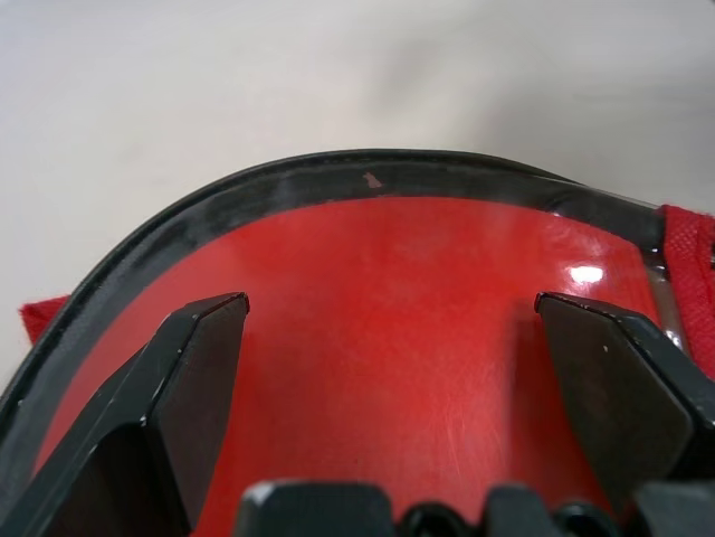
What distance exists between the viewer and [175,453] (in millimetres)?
62

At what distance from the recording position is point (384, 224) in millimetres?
130

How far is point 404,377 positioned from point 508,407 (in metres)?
0.02

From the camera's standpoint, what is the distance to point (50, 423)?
101 millimetres

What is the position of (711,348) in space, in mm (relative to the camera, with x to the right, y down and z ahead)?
(82, 17, 100)

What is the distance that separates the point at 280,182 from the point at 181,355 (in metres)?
0.09

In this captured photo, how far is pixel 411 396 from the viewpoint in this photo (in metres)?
0.10

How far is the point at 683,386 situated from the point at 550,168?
4.62 inches

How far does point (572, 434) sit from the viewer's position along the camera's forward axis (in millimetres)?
90

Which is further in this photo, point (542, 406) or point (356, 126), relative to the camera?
point (356, 126)

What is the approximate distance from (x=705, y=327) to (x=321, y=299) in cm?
9.3

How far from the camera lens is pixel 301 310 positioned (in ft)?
0.37

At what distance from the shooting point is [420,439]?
0.307 feet

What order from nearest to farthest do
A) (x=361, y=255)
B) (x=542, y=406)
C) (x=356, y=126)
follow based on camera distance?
(x=542, y=406) → (x=361, y=255) → (x=356, y=126)

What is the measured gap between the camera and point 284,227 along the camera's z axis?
5.24 inches

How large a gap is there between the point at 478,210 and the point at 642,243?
4.3 centimetres

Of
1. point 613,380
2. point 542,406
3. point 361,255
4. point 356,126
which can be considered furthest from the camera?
point 356,126

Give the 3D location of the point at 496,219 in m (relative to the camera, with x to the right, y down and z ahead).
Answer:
(0.039, -0.015, 0.125)

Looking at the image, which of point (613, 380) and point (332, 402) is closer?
point (613, 380)

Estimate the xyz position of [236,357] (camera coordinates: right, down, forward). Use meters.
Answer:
(-0.027, 0.019, 0.099)

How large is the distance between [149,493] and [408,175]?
10.9 cm

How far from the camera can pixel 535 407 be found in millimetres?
94

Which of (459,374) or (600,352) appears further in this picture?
(459,374)
